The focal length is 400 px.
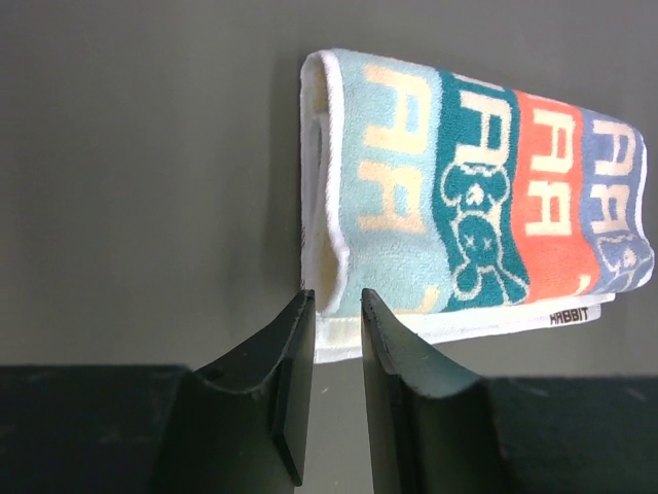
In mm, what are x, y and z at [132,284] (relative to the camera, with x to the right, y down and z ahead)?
(-81, 15, 161)

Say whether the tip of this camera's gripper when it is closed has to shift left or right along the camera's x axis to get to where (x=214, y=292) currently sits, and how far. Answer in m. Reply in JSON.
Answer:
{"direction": "left", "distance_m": 0.054}

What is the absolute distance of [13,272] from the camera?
0.142 metres

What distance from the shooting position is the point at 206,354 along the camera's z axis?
0.176 m

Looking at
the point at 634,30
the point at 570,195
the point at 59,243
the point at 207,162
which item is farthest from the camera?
the point at 634,30

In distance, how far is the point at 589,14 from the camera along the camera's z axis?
299 millimetres

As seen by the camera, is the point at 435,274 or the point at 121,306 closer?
the point at 121,306

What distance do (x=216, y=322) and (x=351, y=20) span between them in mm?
163

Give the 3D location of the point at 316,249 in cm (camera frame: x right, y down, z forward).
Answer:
(-0.8, 0.1, 18.0)

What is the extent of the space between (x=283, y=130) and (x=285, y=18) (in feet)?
0.171

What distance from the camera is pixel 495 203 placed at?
8.92 inches

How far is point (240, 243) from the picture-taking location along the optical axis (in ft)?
0.593

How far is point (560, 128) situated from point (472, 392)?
0.266m

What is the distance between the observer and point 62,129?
147mm

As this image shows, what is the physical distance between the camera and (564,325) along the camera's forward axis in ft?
0.987

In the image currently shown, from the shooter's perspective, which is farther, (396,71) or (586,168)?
(586,168)

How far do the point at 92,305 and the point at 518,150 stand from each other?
0.751ft

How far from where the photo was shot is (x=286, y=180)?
0.190 m

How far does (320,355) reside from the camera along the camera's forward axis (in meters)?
0.192

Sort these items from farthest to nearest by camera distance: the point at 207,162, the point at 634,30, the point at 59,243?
1. the point at 634,30
2. the point at 207,162
3. the point at 59,243

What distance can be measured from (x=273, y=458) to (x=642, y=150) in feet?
1.109

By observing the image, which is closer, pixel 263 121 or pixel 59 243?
pixel 59 243

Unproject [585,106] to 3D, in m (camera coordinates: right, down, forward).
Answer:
(0.190, -0.107, 0.301)

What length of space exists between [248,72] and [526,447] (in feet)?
0.603

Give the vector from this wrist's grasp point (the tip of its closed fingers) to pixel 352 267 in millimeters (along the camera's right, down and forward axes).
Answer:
(7, -11, 19)

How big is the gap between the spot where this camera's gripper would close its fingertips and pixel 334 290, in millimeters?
15

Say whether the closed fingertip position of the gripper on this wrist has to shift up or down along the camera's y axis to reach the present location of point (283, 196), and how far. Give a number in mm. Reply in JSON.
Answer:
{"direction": "up", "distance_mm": 43}
